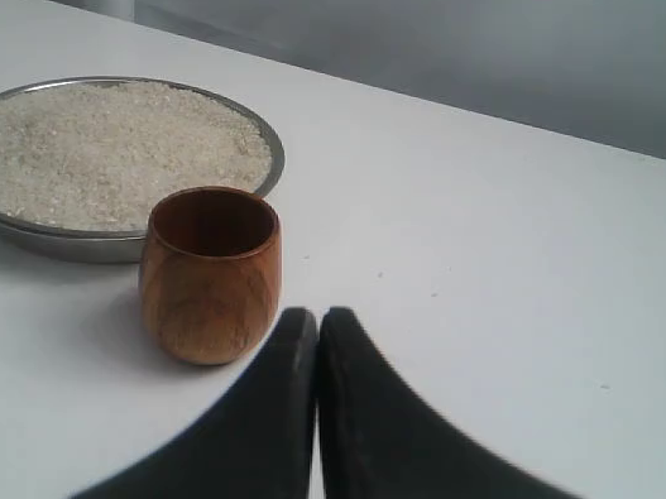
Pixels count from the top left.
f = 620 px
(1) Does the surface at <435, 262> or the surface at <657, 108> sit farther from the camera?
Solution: the surface at <657, 108>
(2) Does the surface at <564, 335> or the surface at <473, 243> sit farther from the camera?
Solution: the surface at <473, 243>
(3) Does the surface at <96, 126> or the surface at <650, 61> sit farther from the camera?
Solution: the surface at <650, 61>
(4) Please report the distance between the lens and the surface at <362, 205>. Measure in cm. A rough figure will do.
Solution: 50 centimetres
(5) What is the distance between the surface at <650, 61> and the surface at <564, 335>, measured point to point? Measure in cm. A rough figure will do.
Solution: 43 centimetres
